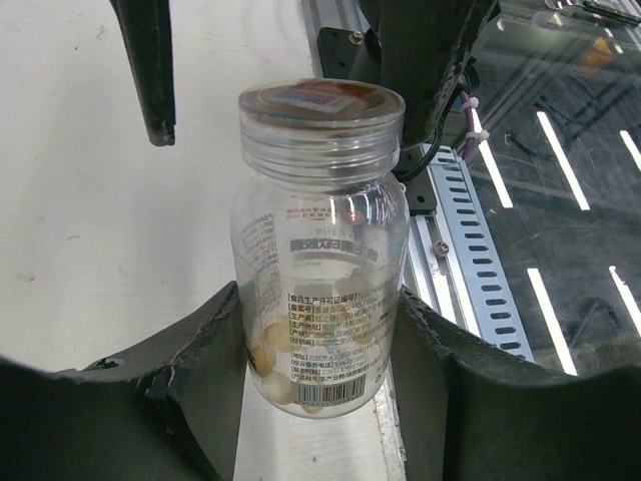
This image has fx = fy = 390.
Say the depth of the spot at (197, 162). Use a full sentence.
The distance between the lens and the spot at (197, 162) is 27 cm.
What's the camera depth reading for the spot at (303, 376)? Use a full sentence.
Looking through the camera, the spot at (303, 376) is about 11 cm away.
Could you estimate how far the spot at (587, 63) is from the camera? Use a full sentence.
The camera is separated from the spot at (587, 63) by 49 cm.
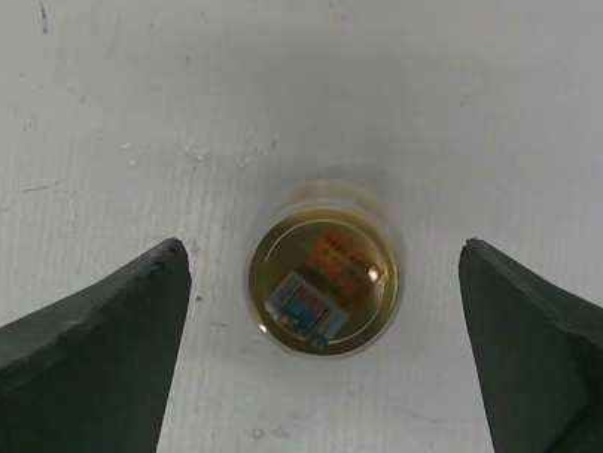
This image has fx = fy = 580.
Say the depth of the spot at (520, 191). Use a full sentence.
The distance between the lens and the spot at (520, 191) is 23 cm.
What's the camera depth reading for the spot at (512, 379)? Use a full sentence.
Looking through the camera, the spot at (512, 379) is about 11 cm away.
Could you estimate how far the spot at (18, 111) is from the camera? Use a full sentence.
The camera is separated from the spot at (18, 111) by 24 cm.
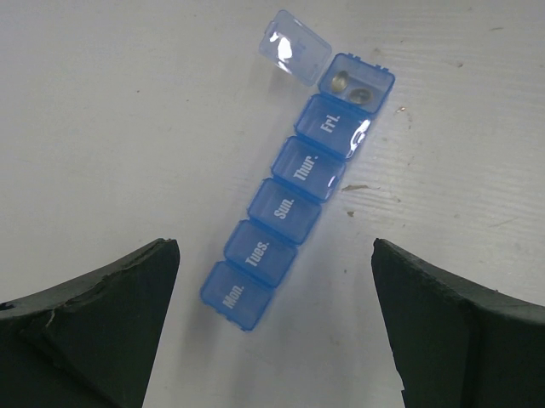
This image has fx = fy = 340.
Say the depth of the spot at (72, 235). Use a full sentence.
The distance between the lens and the spot at (72, 235) is 25 cm.
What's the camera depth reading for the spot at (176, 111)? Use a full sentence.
Looking through the camera, the spot at (176, 111) is about 24 cm away.
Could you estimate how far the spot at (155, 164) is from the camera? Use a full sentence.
The camera is separated from the spot at (155, 164) by 24 cm.
